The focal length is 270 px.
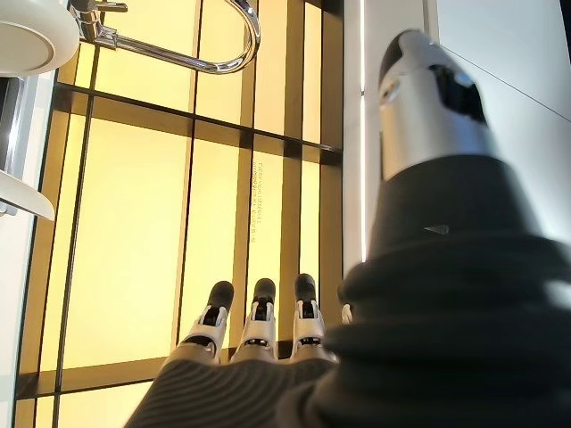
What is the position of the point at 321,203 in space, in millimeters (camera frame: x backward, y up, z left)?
(-906, 38, -134)

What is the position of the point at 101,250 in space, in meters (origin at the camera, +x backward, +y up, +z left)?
(-0.603, -0.077, 0.396)

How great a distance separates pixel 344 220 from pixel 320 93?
446 millimetres

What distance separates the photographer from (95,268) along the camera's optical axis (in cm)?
59.6

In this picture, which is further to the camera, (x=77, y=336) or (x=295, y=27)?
(x=295, y=27)

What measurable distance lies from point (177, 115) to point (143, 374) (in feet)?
1.925

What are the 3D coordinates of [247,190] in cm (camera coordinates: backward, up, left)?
(-77.2, 7.1, 9.5)

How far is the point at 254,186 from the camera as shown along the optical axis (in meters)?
0.786

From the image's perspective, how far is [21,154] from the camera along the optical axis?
0.448 meters

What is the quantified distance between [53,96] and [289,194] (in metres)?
0.577

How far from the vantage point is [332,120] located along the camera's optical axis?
0.882 metres

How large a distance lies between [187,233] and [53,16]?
45.7cm

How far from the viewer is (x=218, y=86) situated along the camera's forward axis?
74.8 cm

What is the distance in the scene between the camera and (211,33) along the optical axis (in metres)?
0.777

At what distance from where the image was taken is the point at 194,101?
2.350ft

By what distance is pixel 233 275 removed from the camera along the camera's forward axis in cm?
72.8

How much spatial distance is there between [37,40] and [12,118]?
14.9 centimetres

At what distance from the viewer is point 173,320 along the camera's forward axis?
655mm

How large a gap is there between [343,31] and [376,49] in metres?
0.197

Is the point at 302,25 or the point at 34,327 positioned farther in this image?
the point at 302,25

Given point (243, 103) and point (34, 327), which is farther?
point (243, 103)
